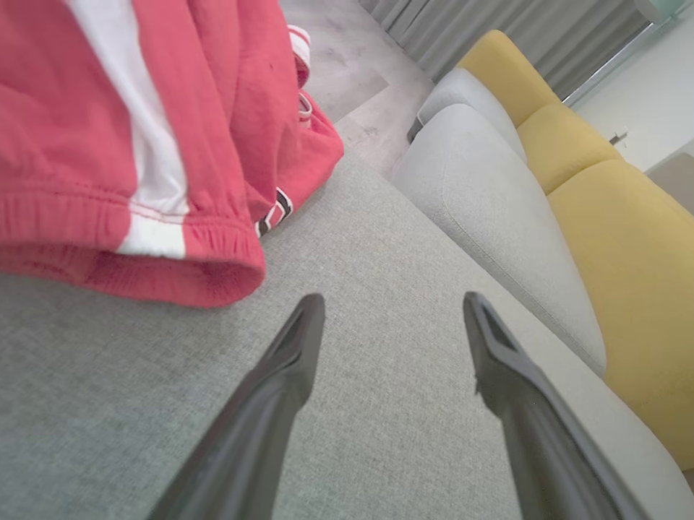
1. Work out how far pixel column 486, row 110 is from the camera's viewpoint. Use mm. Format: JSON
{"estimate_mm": 1696}
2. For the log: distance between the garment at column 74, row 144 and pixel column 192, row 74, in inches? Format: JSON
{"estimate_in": 2}
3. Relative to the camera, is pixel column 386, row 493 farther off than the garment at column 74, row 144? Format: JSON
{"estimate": true}
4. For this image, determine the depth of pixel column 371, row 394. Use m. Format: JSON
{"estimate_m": 0.20}
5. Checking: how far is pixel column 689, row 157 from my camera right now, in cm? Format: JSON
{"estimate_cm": 137}
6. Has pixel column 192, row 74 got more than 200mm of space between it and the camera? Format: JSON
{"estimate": false}
